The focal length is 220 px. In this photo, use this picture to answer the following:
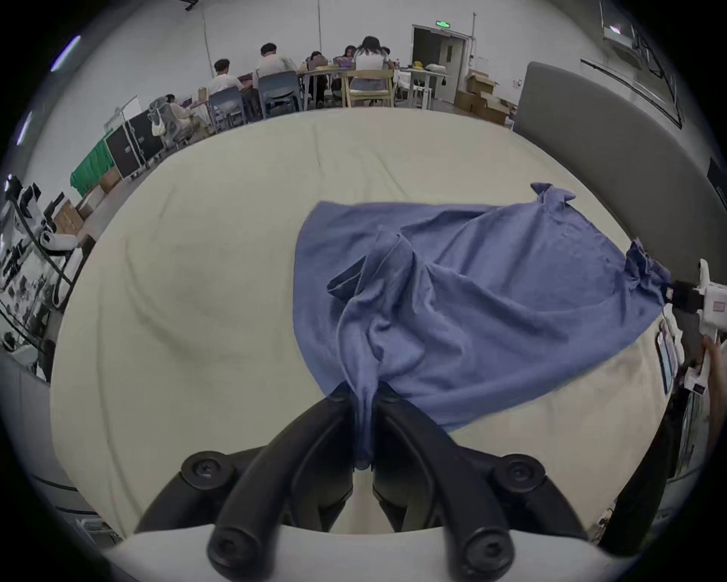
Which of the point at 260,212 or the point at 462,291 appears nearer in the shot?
the point at 462,291

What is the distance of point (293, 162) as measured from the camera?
1.346 feet

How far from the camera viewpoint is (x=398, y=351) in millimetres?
165

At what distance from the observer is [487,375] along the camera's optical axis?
155 mm

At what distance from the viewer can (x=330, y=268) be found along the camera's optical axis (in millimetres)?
230

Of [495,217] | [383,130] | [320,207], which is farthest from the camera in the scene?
[383,130]

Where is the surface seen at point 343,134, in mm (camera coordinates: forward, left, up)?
(514, 59, 456)

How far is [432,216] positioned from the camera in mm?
256

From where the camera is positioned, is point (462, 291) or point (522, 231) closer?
point (462, 291)

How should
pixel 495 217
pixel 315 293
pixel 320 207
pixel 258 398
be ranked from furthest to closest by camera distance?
pixel 320 207 > pixel 495 217 > pixel 315 293 > pixel 258 398

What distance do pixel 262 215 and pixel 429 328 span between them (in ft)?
0.967

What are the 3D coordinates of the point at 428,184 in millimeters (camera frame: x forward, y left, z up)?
(354, -119, 198)

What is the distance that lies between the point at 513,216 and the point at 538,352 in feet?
0.695

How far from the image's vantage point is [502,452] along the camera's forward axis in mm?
136

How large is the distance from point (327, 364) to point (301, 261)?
127mm

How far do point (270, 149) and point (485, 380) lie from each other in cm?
67.0

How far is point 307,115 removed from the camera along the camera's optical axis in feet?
2.346

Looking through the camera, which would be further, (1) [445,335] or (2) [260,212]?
(2) [260,212]

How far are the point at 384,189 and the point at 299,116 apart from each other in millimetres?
766

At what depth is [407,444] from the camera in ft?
0.285

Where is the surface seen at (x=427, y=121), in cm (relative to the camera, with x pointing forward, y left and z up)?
(65.7, -25.2, 68.0)

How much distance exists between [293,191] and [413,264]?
26.5 cm

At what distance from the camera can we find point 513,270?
212mm
